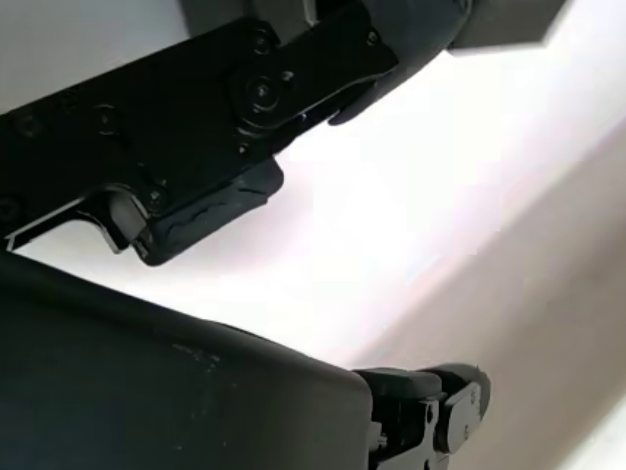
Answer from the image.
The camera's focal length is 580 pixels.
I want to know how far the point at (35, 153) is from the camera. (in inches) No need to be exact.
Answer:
3 inches
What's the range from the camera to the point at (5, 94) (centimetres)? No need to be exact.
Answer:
16 centimetres
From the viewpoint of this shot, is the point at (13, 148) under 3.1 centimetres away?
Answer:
no
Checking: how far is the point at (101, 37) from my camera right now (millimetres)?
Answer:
165 millimetres
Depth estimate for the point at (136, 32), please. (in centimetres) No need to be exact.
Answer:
17 centimetres
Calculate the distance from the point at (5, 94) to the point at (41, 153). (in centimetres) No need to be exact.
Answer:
10 centimetres
